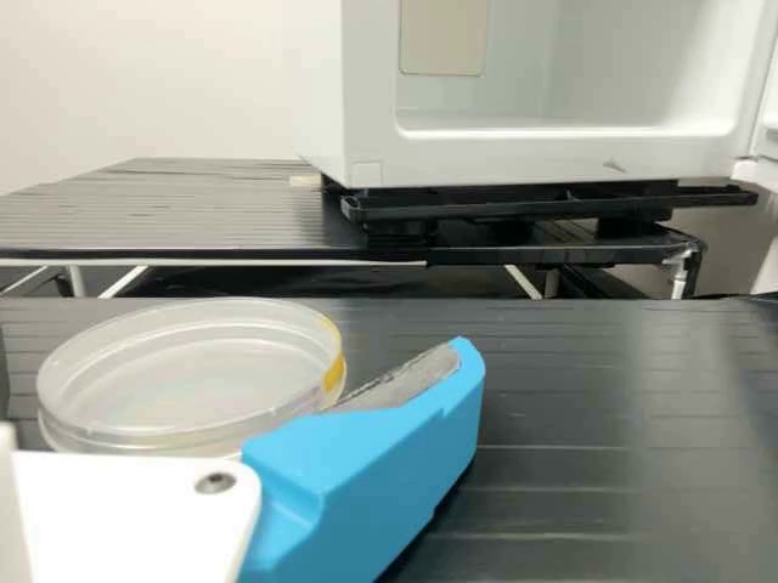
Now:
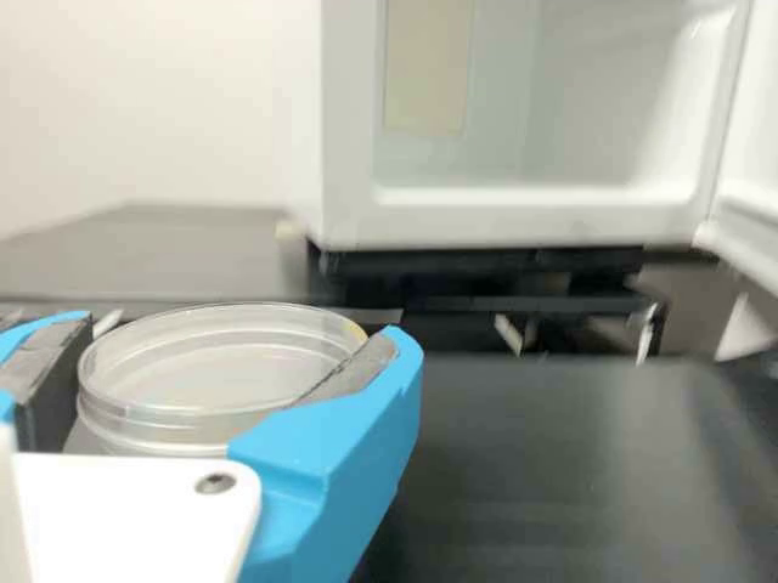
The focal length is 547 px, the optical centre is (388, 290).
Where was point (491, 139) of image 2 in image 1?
[513, 78]
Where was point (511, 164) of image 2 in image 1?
[534, 105]
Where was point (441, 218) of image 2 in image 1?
[467, 156]
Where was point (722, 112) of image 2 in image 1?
[764, 38]
